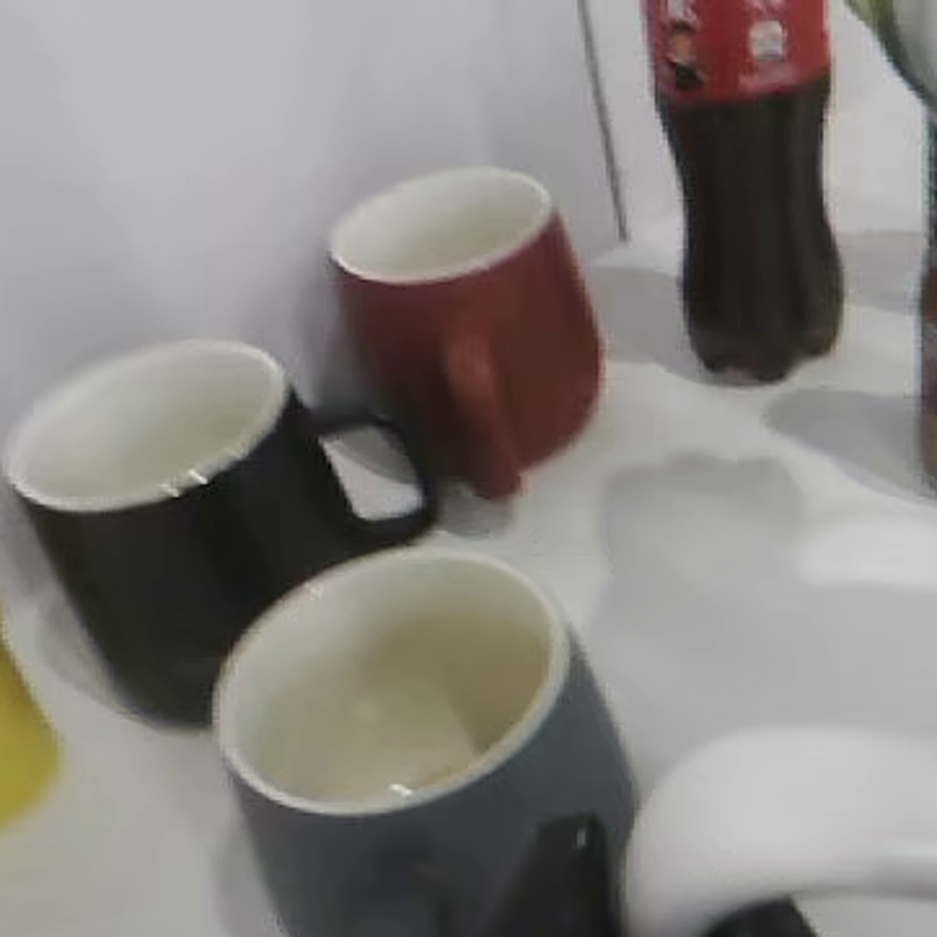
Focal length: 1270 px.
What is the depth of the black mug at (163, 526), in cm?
36.7
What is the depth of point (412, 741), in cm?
33.4
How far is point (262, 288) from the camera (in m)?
0.48
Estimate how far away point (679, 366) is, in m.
0.50
